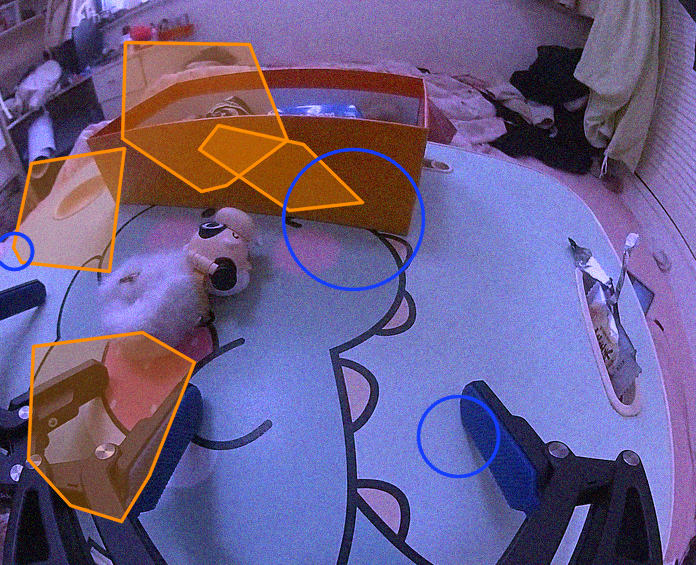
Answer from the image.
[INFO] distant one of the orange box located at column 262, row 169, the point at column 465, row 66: the point at column 465, row 66
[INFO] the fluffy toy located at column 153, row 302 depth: 4 inches
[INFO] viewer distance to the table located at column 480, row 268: 6 inches
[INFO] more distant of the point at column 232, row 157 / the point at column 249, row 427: the point at column 232, row 157
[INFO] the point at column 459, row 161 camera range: 10 inches
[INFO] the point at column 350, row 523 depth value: 3 inches
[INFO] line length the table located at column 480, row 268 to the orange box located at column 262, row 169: 5 inches
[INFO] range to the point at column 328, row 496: 3 inches
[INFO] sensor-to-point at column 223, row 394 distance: 4 inches
